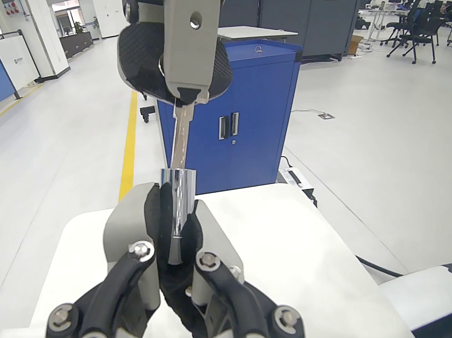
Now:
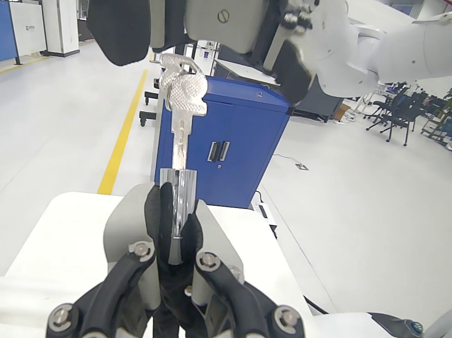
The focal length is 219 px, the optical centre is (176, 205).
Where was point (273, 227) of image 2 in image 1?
[309, 191]
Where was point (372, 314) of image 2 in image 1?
[448, 266]
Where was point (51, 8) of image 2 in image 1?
[32, 35]
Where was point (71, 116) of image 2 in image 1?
[77, 133]
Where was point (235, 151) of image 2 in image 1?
[247, 120]
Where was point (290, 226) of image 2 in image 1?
[328, 184]
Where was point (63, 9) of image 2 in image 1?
[43, 32]
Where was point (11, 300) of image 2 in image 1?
out of view
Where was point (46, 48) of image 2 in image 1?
[39, 75]
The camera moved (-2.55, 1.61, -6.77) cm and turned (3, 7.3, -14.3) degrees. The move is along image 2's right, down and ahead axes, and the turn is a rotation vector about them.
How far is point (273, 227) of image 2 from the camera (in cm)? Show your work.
Same point in image 1: (309, 191)
Lens distortion: small
Corrected for the turn = (309, 191) rotated by (-3, -7.3, 14.3) degrees = (272, 231)
Disparity in y = 231 - 227 = 4 px, too small to triangulate
Depth ≈ 148.8 cm
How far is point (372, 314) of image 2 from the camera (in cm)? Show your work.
Same point in image 1: (448, 266)
Lens distortion: too large to triangulate
Depth ≈ 74.7 cm
